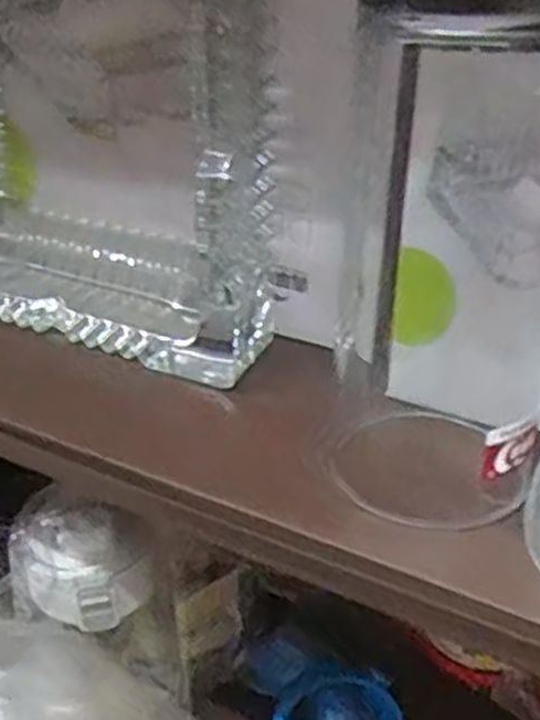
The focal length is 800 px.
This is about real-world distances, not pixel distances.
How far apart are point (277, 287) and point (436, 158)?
93 mm

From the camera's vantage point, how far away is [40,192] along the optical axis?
1.204 ft

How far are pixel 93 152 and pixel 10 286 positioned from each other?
0.072 m

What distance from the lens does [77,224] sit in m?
0.364

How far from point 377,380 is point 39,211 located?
180 mm

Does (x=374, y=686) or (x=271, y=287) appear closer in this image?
(x=271, y=287)

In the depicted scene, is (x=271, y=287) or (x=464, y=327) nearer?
(x=464, y=327)

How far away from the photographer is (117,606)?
14.71 inches

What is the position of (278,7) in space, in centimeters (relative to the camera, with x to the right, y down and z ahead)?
(0.3, -11.8, 26.5)

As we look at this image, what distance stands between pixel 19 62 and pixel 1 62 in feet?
0.044

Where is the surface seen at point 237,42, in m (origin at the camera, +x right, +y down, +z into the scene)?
(-0.011, -0.105, 0.263)

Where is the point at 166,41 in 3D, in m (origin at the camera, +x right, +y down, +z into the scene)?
(-0.041, -0.126, 0.311)

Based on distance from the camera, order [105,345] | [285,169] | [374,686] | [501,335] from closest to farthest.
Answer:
[501,335] → [285,169] → [105,345] → [374,686]

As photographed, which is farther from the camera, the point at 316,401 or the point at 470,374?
the point at 316,401

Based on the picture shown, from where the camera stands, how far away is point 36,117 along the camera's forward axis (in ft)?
1.158

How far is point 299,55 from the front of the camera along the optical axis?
281 mm

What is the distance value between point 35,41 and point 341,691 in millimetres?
364

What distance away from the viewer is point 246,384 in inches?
12.18

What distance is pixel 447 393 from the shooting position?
11.13 inches

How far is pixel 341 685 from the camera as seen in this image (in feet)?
1.468

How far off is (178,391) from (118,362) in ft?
0.110

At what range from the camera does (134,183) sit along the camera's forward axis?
1.142 feet

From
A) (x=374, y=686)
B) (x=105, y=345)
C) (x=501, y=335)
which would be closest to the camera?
(x=501, y=335)
